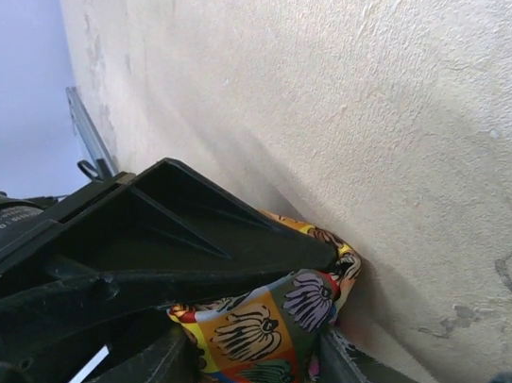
(1) In 3D, how far are the fingertips from the long multicoloured floral fabric necktie at pixel [252, 332]?
Solution: It's 2.3 centimeters.
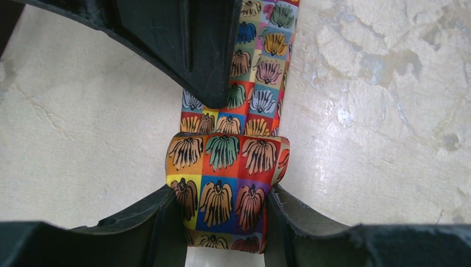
(2) In 3D, how far are the fingertips from the long multicoloured floral fabric necktie at pixel [226, 165]?
Solution: It's 3.5 centimeters.
